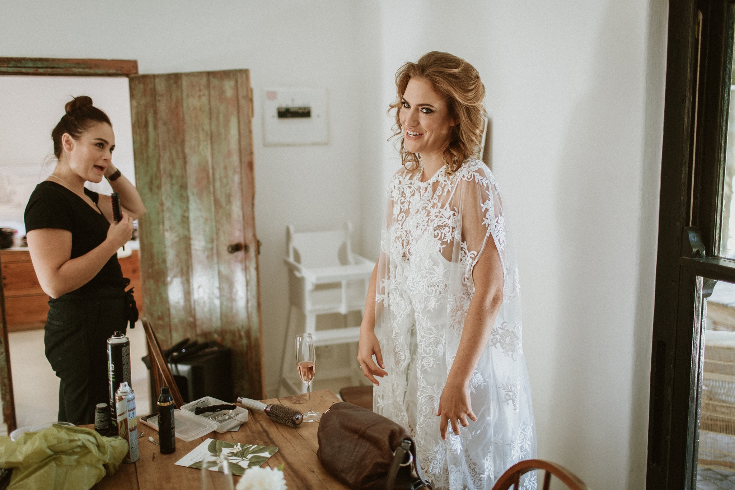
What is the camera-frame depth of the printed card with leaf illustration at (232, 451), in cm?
121.1
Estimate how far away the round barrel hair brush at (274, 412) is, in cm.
138.1
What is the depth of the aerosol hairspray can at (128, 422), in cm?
119.0
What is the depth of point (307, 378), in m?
1.38
